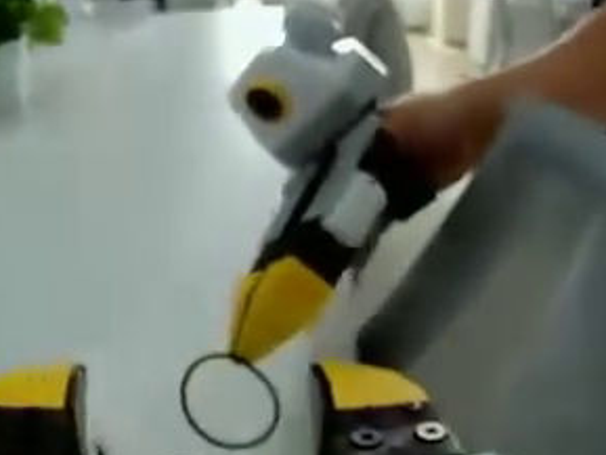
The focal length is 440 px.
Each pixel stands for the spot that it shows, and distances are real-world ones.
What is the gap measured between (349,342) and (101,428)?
173 millimetres

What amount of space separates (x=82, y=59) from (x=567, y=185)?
1.128 metres

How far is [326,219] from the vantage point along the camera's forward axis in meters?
0.197

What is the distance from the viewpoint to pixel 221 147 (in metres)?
0.557

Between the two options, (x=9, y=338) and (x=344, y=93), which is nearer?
(x=344, y=93)

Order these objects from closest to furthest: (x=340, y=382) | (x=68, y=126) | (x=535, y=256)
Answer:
(x=340, y=382), (x=535, y=256), (x=68, y=126)

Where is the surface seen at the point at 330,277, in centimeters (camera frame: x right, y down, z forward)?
(1.2, 2.2, 19.7)

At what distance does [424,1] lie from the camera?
4711mm

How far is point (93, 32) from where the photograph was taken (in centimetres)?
133.2

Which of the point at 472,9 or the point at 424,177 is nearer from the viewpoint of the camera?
the point at 424,177

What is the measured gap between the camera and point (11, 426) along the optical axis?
7.0 cm

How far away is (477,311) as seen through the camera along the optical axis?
248mm

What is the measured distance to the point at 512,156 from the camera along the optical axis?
0.773 feet

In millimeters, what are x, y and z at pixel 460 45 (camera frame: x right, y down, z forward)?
(1829, -1879, 4417)

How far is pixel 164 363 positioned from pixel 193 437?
2.42 inches

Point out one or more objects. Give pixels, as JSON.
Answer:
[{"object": "ring", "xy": [231, 401]}]

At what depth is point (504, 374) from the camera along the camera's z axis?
0.719 ft

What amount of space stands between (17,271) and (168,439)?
0.213 m
